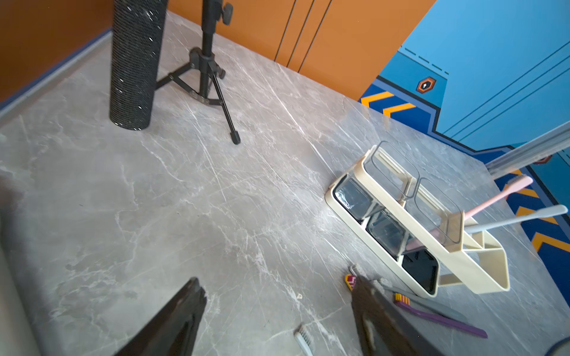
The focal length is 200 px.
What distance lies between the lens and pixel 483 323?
35.4 cm

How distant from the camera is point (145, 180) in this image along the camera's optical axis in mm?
264

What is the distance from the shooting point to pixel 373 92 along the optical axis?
591mm

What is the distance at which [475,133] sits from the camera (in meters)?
0.658

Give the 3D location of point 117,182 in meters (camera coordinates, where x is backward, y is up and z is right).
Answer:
(-0.251, -0.010, -0.203)

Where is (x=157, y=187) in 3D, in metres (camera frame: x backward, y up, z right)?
(-0.266, -0.016, -0.161)

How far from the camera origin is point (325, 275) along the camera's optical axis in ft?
0.952

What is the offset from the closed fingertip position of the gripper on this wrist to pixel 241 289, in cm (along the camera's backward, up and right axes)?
(-14.7, -8.1, -4.5)

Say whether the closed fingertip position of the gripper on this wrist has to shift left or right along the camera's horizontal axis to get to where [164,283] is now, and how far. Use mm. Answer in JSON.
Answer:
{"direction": "left", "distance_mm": 125}

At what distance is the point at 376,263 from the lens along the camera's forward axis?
332 mm

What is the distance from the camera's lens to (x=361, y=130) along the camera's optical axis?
1.714 feet

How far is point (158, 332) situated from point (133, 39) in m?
0.216

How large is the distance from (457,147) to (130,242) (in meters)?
0.949

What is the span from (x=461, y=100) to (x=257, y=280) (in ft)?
2.375

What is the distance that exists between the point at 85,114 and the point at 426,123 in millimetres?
842

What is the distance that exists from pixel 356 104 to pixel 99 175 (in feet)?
1.948

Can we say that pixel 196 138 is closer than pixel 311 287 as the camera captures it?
No

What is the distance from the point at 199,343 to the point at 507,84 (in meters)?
0.861

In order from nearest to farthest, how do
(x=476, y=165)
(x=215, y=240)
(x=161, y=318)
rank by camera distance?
(x=161, y=318) → (x=215, y=240) → (x=476, y=165)

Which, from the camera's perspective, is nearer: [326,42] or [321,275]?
[321,275]

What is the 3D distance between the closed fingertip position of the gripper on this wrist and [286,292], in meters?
0.189

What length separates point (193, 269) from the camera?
235mm

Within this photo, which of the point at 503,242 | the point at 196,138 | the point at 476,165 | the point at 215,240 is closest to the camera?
the point at 215,240

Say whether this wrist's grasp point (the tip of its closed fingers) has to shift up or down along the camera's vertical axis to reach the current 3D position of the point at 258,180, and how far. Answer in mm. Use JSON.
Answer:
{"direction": "up", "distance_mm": 42}

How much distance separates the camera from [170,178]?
0.278m

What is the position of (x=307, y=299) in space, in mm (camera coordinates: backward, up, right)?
(-265, -155, 38)

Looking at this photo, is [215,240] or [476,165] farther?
[476,165]
